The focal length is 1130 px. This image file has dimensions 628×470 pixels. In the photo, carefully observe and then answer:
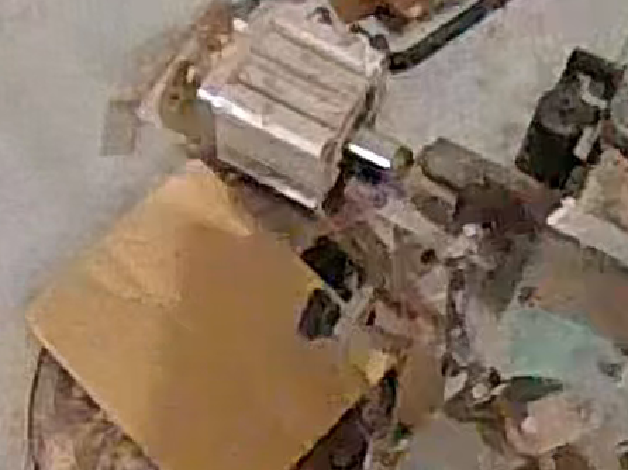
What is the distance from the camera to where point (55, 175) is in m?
0.679

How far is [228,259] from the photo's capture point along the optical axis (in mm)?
648

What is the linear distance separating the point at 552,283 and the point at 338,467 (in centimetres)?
16.0

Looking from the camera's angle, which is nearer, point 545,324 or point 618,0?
point 545,324

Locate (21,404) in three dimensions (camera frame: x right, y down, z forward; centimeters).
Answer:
(-15.9, 9.2, 62.2)

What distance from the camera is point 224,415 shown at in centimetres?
62.0

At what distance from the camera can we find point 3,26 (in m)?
0.725

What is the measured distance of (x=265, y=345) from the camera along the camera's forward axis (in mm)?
631

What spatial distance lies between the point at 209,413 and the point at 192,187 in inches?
5.27

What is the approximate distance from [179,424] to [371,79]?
0.714ft

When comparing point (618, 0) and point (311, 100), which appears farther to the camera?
point (618, 0)

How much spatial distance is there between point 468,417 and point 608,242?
0.145 meters

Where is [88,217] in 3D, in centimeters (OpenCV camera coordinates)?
(-13.3, -1.1, 66.5)

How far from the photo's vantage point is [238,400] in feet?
2.040

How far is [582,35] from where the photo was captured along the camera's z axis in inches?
28.82

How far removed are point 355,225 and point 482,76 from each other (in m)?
0.145

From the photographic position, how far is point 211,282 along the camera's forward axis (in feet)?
2.111

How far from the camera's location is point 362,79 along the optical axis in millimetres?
629

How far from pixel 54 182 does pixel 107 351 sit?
0.373 feet

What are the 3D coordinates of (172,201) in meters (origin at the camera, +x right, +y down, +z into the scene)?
(-0.083, -0.020, 0.664)
